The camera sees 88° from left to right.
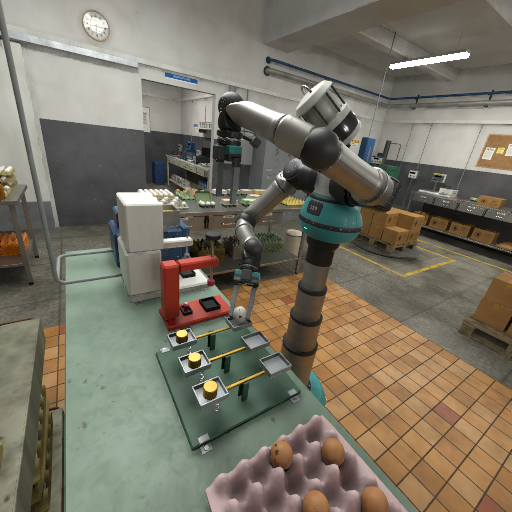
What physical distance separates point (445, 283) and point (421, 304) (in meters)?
0.941

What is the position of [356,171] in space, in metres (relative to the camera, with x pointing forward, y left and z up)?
(0.625, -0.237, 0.199)

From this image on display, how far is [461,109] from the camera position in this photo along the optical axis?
17.710 ft

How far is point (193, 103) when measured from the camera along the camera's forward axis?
22.491 feet

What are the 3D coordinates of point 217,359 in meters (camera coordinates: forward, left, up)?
(0.692, 0.101, -0.270)

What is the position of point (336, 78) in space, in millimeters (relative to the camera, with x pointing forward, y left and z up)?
(5492, -1668, 3678)

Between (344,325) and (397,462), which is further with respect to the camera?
(344,325)

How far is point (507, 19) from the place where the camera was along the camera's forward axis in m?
3.031

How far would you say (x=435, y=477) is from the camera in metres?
1.349

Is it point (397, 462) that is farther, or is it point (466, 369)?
point (466, 369)

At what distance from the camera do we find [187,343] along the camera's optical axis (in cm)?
71.0

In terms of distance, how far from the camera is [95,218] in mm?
4108

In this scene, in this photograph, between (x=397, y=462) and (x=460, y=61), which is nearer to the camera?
(x=397, y=462)

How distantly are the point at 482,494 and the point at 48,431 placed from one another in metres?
1.923

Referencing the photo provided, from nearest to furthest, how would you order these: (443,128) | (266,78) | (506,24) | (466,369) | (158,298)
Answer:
1. (158,298)
2. (466,369)
3. (506,24)
4. (266,78)
5. (443,128)

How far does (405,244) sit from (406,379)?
2984mm

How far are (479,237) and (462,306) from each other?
2798 millimetres

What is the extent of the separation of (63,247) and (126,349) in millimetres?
3234

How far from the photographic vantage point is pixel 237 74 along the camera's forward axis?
14.479 ft

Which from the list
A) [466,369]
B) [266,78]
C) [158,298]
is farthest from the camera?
[266,78]

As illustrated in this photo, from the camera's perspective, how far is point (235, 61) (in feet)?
14.169

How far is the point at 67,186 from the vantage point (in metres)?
3.764

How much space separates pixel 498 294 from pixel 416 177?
183.13 inches
